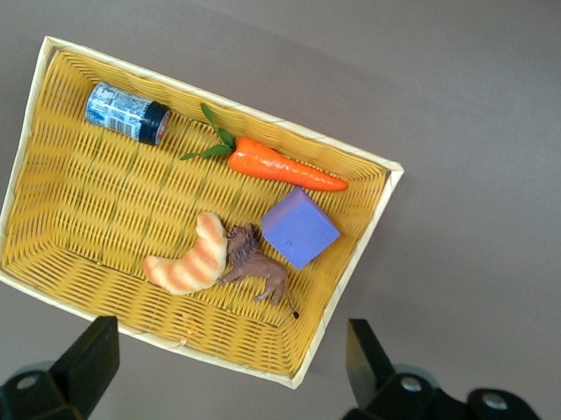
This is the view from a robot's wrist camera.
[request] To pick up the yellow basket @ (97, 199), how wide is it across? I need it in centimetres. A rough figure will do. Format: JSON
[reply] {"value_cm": 38}
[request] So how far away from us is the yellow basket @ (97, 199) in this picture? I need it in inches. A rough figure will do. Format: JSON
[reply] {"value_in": 19}
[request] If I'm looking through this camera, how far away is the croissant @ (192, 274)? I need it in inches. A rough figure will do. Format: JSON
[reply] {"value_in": 18}
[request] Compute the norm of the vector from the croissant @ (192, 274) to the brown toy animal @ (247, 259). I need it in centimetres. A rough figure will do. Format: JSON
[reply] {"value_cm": 7}
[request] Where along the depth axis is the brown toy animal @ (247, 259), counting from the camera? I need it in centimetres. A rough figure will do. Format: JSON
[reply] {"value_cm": 47}
